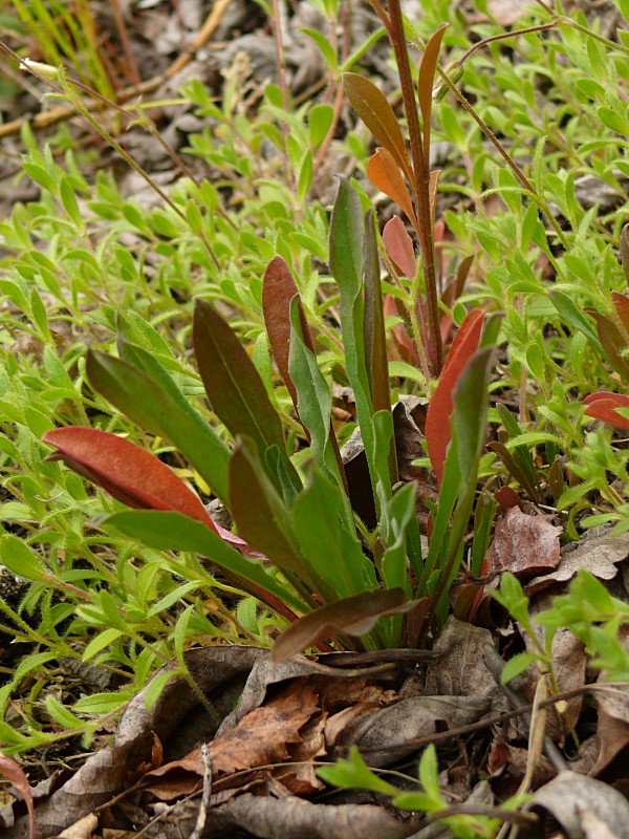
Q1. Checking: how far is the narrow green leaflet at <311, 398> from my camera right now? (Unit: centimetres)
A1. 33 centimetres.

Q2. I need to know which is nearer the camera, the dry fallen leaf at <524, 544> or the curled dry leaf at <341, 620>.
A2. The curled dry leaf.

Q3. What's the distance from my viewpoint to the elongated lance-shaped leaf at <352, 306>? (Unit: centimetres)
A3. 32 centimetres.

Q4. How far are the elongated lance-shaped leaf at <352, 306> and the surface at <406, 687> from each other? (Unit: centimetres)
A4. 9 centimetres.

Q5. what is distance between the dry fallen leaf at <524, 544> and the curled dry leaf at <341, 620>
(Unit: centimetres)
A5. 7 centimetres.

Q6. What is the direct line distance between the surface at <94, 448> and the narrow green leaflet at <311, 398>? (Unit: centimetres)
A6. 6 centimetres.

